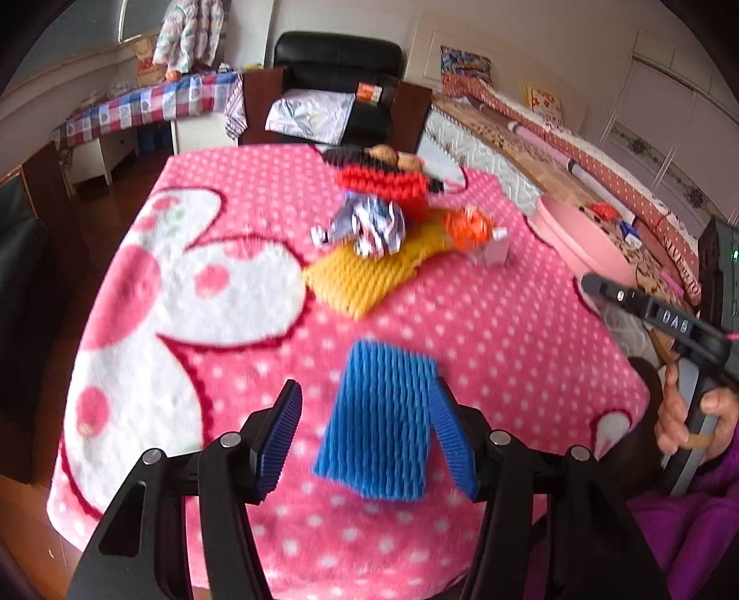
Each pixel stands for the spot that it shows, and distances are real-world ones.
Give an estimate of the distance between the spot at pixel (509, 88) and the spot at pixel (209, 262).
2367 millimetres

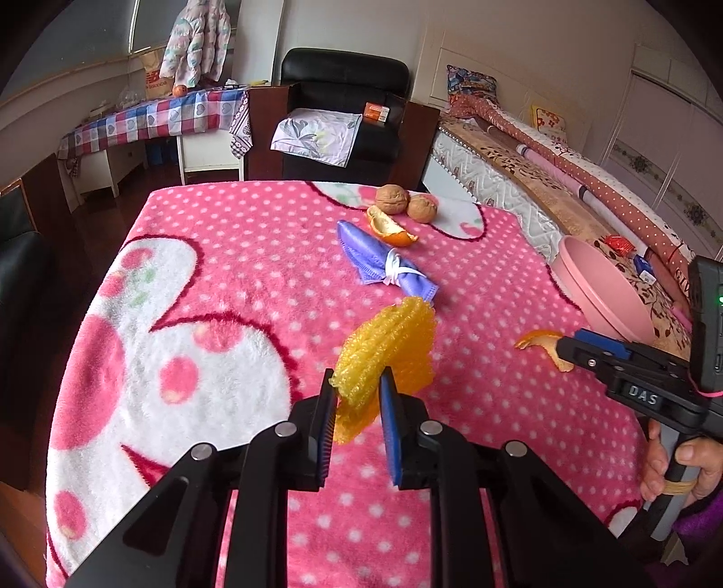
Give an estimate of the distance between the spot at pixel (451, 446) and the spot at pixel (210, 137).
1550 millimetres

